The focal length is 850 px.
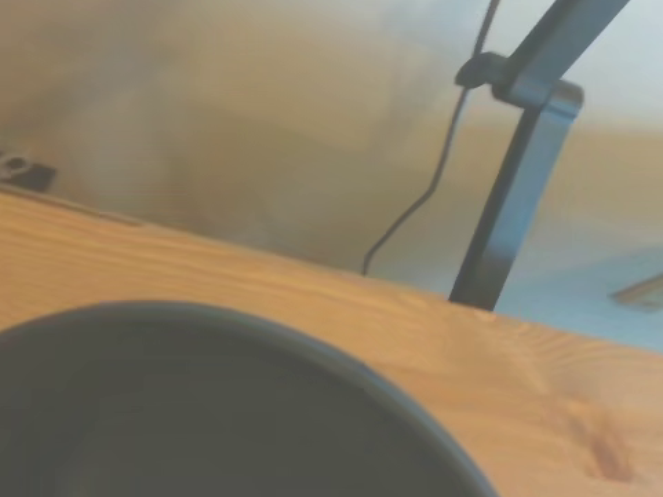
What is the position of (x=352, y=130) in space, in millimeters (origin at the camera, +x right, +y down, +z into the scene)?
(19, -111, 796)

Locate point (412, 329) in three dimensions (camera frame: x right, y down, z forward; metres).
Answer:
(0.043, 0.043, 0.443)

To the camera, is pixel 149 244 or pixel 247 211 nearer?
pixel 149 244

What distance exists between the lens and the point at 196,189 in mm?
919

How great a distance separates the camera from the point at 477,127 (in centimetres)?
77.7

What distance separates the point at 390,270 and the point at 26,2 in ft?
1.713

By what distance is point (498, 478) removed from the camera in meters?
0.435

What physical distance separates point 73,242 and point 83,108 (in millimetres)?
461

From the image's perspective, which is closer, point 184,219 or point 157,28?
point 157,28

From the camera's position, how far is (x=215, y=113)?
795 mm

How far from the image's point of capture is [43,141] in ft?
2.838

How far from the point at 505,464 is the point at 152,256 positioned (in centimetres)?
21.0

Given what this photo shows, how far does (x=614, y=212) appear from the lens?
897 mm

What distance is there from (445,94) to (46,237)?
44.2 cm

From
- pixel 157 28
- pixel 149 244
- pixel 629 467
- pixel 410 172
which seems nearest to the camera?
pixel 149 244

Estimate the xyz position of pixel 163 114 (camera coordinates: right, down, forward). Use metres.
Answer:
(-0.156, -0.125, 0.806)

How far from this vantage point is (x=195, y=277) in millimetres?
401

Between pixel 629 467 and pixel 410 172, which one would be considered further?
pixel 410 172

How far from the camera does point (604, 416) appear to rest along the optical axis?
0.479m

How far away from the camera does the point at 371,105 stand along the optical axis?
76.1 centimetres

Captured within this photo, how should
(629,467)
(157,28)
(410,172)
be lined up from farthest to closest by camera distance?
(410,172) > (157,28) > (629,467)

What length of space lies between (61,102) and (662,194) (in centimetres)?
59.3

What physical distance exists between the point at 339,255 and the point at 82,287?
2.139ft
